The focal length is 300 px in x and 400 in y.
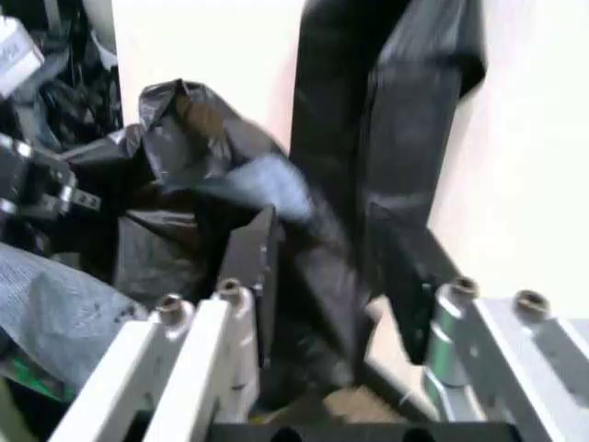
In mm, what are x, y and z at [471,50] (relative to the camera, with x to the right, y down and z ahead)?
(169, -118, 271)

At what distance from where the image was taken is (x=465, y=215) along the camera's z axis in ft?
1.25

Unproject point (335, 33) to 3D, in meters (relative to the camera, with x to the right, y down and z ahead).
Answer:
(0.053, -0.160, 0.336)

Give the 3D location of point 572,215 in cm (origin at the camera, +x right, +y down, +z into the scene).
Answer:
(31.2, -0.4, 32.0)

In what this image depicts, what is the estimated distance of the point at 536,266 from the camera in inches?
13.97

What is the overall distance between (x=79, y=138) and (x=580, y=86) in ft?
3.25

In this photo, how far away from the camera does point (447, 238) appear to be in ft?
1.32

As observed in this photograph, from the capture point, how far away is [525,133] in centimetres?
31.9

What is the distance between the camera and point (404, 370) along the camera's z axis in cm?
51.7

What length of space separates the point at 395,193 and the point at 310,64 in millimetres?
155

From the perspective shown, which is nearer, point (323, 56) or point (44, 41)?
point (323, 56)

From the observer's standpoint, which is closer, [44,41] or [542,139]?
[542,139]

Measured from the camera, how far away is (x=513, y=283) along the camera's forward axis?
0.37 m

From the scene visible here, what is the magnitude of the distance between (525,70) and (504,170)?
83mm

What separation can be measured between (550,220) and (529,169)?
0.169ft

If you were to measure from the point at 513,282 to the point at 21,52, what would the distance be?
0.67m

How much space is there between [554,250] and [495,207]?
71mm

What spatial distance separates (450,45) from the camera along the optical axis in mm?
267

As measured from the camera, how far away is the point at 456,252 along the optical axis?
0.40m

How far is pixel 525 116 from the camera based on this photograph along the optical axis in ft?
1.03
